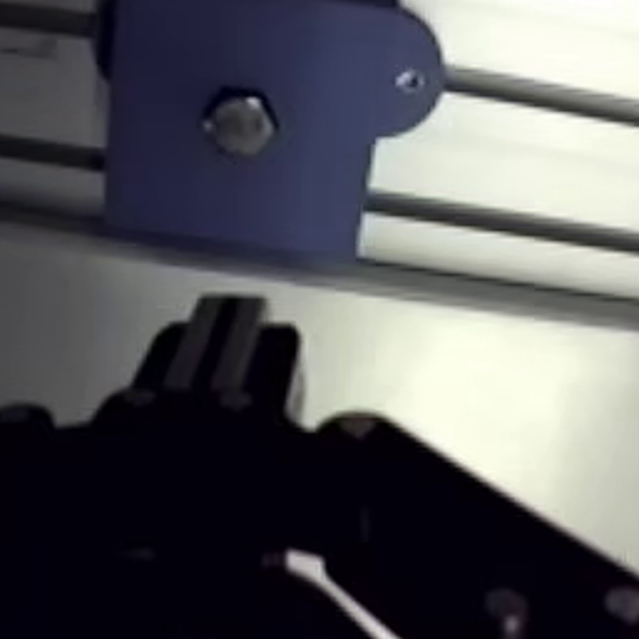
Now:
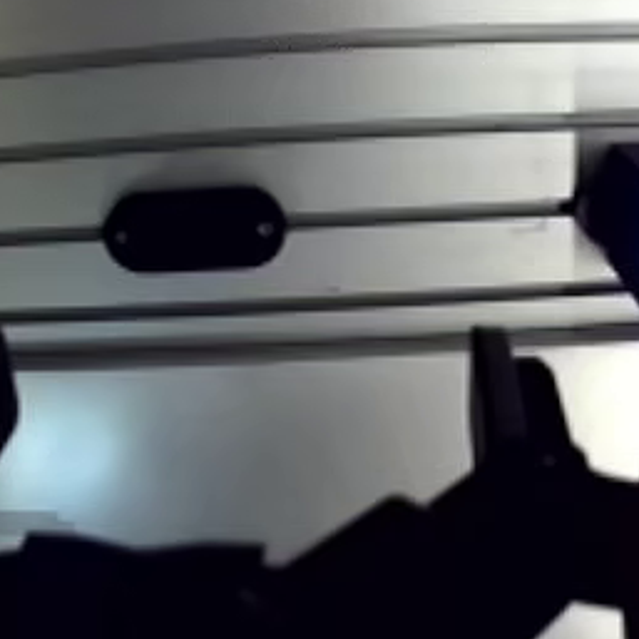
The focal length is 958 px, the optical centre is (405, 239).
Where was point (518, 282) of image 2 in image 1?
[0, 131]
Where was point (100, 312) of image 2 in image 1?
out of view
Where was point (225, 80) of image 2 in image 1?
out of view
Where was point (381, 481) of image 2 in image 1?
out of view
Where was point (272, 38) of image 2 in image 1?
out of view
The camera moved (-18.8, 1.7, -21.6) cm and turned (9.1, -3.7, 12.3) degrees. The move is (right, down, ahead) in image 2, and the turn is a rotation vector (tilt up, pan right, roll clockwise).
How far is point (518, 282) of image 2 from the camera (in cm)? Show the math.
In image 1: (0, 131)
Lens distortion: too large to triangulate
Depth ≈ 55.2 cm
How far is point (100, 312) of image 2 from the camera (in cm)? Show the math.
In image 1: out of view, so can't triangulate
Depth ≈ 55.0 cm
